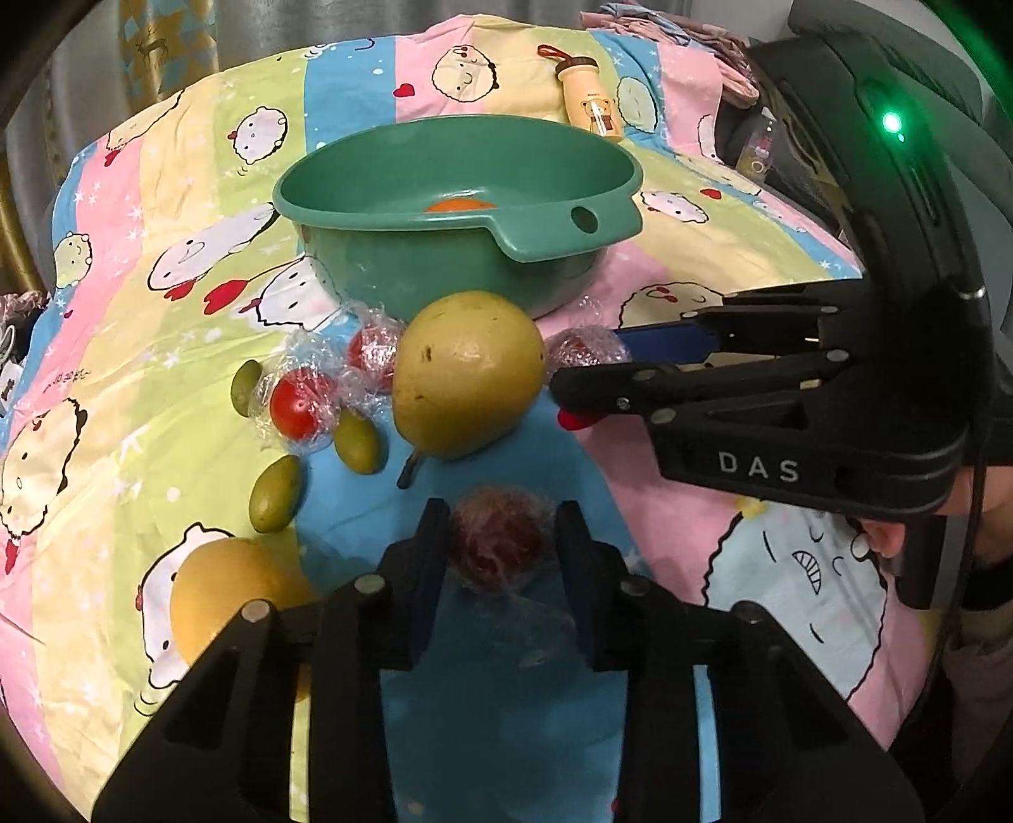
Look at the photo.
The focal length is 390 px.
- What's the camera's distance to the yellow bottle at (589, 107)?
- 39.0 cm
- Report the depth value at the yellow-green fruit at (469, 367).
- 12.4 cm
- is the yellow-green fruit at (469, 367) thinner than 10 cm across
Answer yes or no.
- Yes
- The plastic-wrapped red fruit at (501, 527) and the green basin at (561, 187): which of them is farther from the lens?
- The green basin
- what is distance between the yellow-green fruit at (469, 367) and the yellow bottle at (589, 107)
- 49.0 cm
